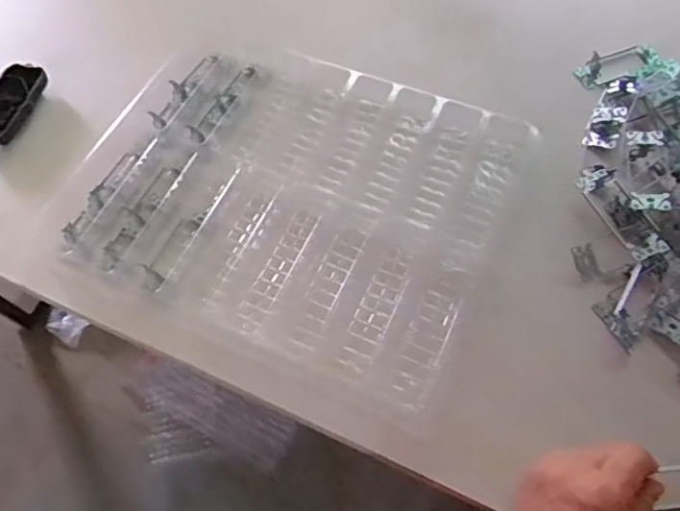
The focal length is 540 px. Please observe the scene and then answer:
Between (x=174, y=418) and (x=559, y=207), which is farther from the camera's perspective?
(x=174, y=418)

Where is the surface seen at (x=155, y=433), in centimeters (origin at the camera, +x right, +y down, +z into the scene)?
(-39.0, 37.5, 113.6)

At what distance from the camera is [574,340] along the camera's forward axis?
47.9cm

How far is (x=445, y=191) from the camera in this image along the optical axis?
1.812ft

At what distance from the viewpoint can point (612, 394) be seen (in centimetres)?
46.5

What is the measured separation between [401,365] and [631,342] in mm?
199

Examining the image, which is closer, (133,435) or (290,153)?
(290,153)

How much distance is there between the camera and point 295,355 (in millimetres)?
490

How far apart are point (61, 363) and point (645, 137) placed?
4.032ft

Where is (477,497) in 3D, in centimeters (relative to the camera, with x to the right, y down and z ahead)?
(11.0, 19.2, 42.9)

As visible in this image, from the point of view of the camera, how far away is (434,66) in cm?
85.6

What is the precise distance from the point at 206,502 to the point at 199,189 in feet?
2.52

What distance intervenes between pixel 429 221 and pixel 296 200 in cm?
13.9

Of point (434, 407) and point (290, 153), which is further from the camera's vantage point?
point (290, 153)

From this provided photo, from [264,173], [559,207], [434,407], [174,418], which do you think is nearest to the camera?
[434,407]

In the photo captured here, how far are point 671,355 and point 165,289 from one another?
0.46 m

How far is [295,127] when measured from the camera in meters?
0.61

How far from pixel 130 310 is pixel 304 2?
0.65 metres

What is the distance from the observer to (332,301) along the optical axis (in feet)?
1.67

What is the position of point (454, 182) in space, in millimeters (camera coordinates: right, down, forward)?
(117, -75, 552)

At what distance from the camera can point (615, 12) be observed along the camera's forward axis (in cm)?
86.3

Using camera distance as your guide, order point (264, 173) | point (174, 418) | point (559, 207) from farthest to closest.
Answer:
point (174, 418), point (264, 173), point (559, 207)

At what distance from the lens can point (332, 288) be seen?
1.682 ft
